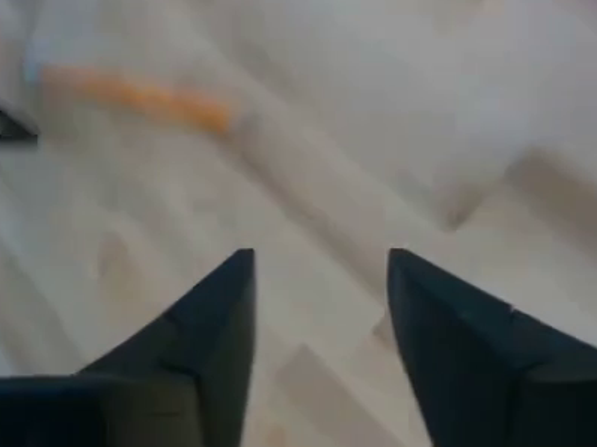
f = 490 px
Is the gap between the fingertips and the pencil located at (141, 96) smaller than 34 cm?
A) Yes
B) No
=> A
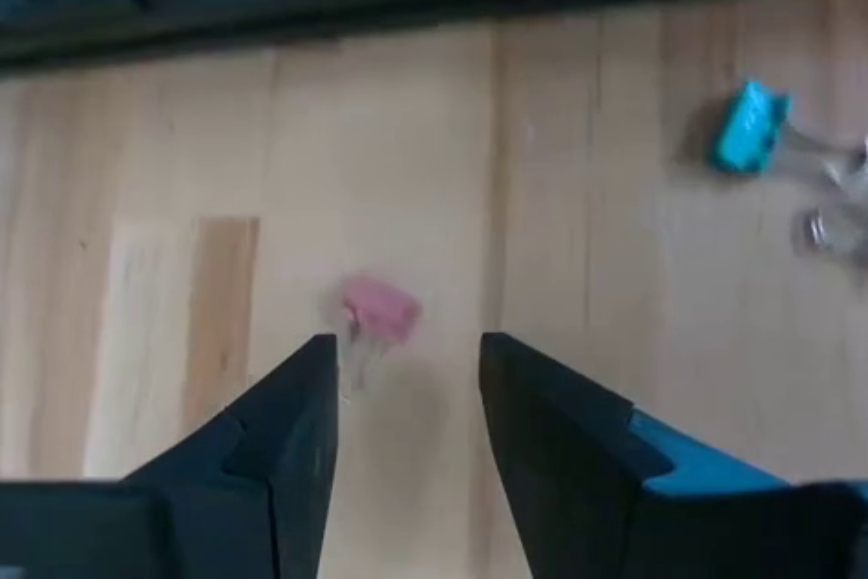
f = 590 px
Is the gap between the fingertips and the blue binder clip located at (762, 128) smaller than 5 cm?
A) No
B) Yes
=> A
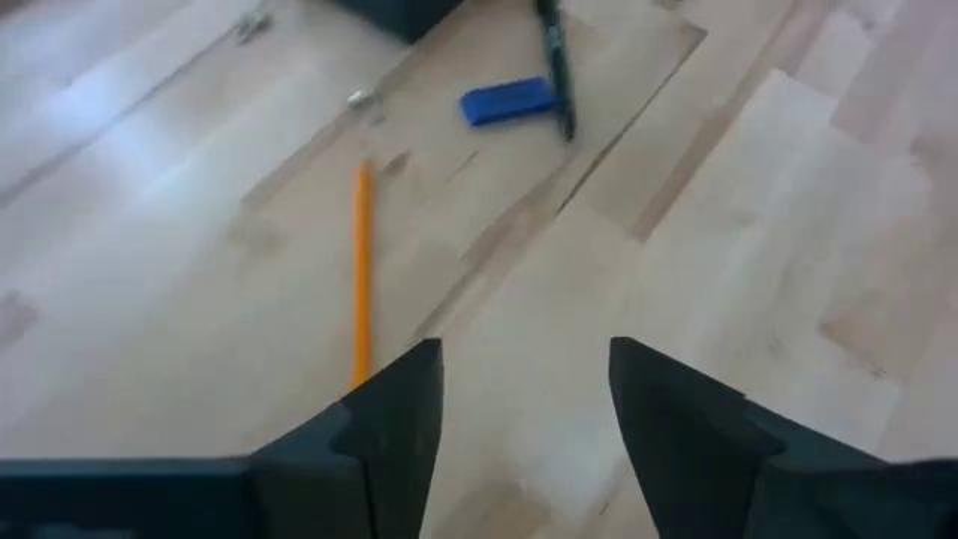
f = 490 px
Is the gap between the fingertips and the orange pencil located at (361, 270) smaller than 9 cm?
A) No
B) Yes
=> A
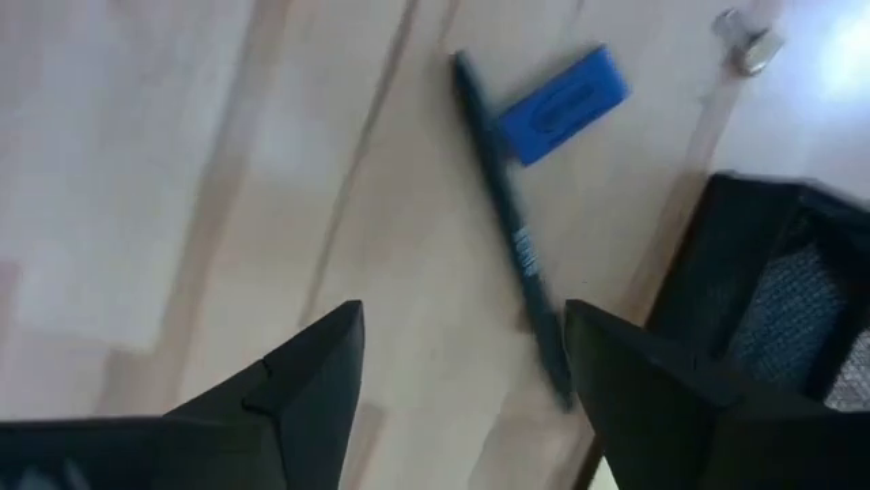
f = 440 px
Is the gap between the fingertips and the black pen located at (514, 227) smaller than 4 cm?
A) Yes
B) No
=> B
